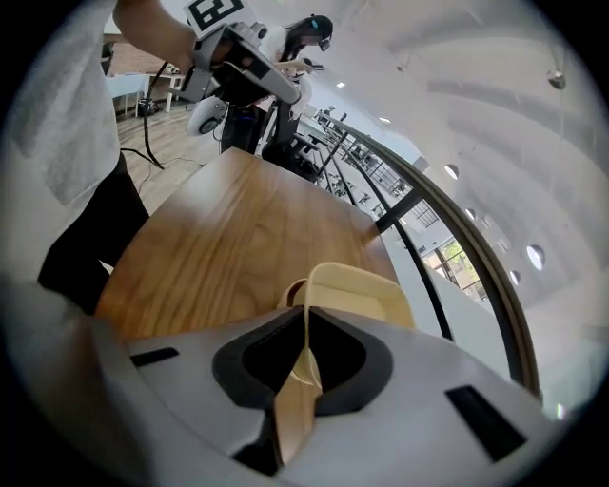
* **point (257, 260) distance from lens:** 21.9cm
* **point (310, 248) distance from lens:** 29.2cm
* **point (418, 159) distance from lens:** 410.8cm
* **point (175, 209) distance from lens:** 18.5cm
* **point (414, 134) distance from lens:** 352.0cm
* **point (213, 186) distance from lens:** 25.3cm
